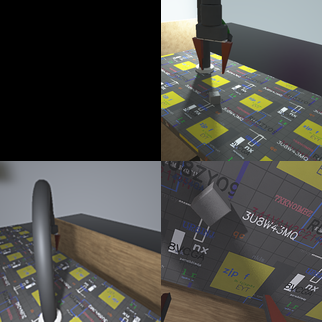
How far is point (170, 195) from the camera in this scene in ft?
0.692

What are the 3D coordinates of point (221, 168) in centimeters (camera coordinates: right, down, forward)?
(-2.6, -9.5, 20.2)

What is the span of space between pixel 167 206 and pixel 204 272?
13.9 centimetres

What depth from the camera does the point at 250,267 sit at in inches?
11.64

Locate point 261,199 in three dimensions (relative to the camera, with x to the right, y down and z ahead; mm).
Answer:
(28, -60, 230)

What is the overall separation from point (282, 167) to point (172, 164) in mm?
142

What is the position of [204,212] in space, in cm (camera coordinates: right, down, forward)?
(-4.6, -3.6, 19.3)

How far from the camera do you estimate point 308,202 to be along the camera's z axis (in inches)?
9.47

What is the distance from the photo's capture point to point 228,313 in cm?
69.9

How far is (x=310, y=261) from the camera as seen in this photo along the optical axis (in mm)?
302

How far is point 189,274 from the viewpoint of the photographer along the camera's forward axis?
291mm

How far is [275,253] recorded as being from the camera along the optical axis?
284 mm

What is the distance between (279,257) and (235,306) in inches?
21.52

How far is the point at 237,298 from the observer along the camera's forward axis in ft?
1.114

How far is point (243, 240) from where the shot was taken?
0.263 metres

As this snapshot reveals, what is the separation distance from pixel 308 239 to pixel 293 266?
0.061m
